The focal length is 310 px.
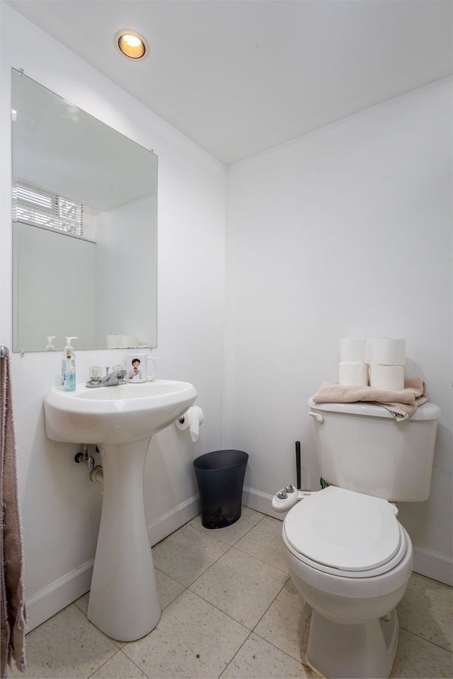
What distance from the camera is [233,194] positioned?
6.73ft

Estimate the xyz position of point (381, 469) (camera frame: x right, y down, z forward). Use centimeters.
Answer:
(62, 52, 125)

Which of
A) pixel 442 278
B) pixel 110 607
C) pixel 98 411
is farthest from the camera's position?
pixel 442 278

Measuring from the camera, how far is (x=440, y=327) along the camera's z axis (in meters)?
1.37

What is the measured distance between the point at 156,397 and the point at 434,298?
4.15ft

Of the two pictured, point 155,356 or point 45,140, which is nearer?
point 45,140

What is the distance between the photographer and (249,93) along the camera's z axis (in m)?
1.47

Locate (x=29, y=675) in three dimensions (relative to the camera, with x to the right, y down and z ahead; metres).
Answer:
(-0.61, 1.04, 0.97)

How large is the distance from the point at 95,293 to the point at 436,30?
169cm

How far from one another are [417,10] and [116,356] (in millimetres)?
1749

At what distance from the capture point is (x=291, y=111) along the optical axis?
62.3 inches

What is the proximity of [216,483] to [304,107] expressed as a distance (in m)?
1.98

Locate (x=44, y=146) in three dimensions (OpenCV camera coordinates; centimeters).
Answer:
(-70, -74, 120)

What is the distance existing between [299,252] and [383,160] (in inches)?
22.6

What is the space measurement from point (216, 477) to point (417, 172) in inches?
70.4

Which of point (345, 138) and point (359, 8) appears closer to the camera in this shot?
point (359, 8)

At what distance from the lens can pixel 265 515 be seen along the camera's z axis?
1862mm

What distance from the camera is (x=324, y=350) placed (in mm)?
1674

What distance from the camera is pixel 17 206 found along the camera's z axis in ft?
3.66

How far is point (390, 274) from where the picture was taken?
1494 millimetres

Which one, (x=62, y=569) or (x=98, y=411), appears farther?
(x=62, y=569)

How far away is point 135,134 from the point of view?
152cm

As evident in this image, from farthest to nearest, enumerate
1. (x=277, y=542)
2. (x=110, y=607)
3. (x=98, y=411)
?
(x=277, y=542) > (x=110, y=607) > (x=98, y=411)
